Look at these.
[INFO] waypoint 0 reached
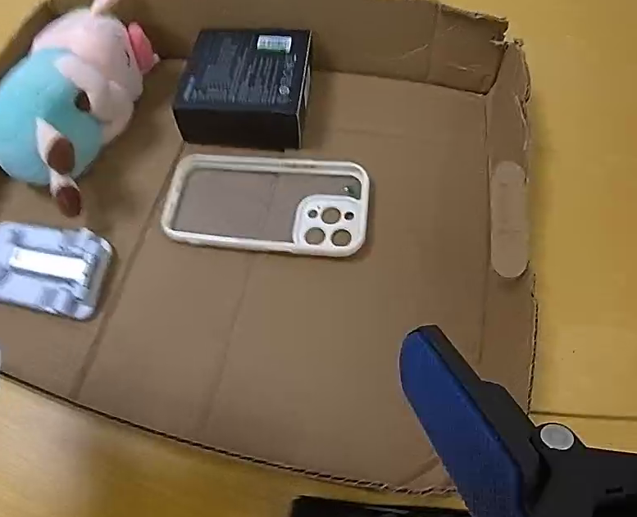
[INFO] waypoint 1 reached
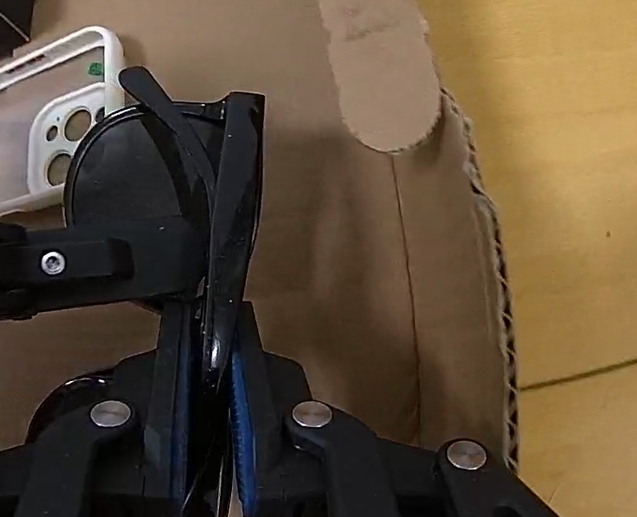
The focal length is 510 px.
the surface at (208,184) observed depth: 4.6 inches
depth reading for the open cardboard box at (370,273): 6.6 inches
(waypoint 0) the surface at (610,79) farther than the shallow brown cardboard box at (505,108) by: 2.7 inches
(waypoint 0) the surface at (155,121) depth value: 16.2 inches
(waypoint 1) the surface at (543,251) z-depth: 6.4 inches
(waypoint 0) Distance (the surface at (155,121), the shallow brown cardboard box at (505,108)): 11.7 inches
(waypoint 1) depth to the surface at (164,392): 3.2 inches
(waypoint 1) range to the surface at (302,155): 6.9 inches
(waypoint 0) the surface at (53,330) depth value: 13.0 inches
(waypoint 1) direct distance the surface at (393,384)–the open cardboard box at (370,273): 1.5 inches
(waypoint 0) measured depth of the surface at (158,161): 15.5 inches
